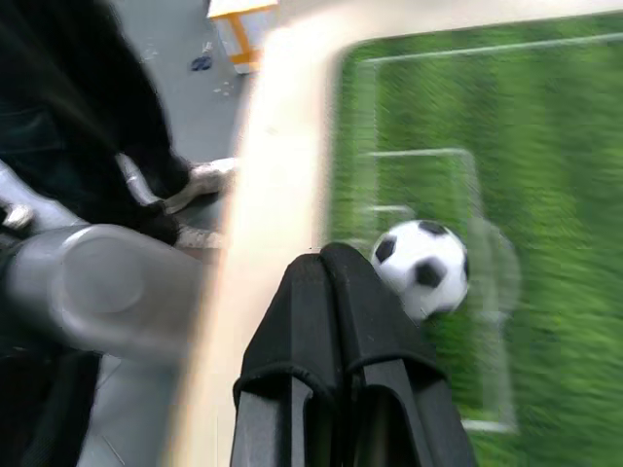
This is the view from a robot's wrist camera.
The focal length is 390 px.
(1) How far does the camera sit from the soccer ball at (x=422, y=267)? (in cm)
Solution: Roughly 8.5 centimeters from the viewpoint.
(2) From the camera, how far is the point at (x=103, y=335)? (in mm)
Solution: The point at (x=103, y=335) sits about 269 millimeters away.
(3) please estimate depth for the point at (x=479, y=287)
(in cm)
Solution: Approximately 9.8 centimeters.
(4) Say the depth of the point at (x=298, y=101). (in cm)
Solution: The point at (x=298, y=101) sits about 14.5 centimeters away.
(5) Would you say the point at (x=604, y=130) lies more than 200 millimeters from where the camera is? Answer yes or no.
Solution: no
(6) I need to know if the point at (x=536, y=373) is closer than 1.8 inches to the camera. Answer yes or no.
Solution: no
